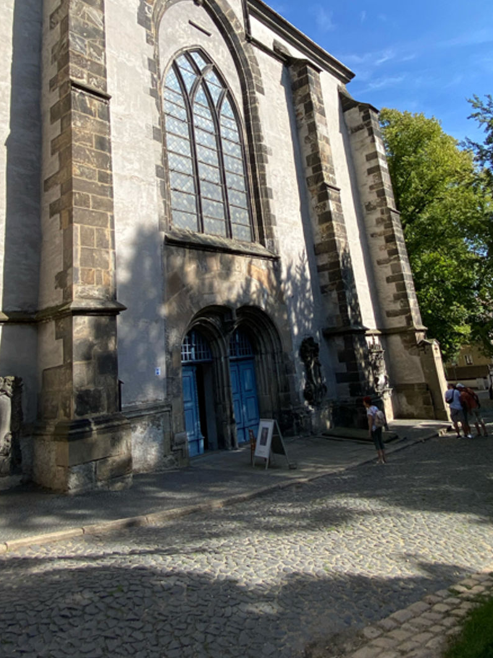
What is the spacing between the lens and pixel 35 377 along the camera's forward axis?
8.66 m

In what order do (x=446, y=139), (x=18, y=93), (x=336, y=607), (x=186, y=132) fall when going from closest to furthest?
(x=336, y=607)
(x=18, y=93)
(x=186, y=132)
(x=446, y=139)

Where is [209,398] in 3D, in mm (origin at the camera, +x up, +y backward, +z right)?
(-1442, -12258, -837)

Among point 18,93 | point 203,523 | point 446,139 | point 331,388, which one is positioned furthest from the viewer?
point 446,139

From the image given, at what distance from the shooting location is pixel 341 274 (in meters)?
14.8

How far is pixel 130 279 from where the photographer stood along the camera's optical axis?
9.80m

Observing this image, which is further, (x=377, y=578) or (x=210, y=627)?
(x=377, y=578)

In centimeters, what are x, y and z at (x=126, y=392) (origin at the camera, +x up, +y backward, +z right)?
(-102, -950, -208)

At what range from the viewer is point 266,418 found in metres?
11.9

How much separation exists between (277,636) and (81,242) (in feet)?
20.4

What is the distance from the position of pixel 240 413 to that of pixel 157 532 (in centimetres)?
655

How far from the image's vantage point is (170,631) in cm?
387

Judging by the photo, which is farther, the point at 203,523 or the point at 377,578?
the point at 203,523

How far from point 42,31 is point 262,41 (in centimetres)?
837

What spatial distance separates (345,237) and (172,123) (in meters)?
6.37

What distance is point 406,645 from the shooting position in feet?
12.5

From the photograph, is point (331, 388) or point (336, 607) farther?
point (331, 388)

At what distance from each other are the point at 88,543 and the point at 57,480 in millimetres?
2347

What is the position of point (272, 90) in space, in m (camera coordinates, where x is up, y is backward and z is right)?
(7.31, -15.37, 0.79)

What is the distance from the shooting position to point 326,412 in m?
14.4

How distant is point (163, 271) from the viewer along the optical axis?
10497 mm

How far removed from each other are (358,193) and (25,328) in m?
13.2

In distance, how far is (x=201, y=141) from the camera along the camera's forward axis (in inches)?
495
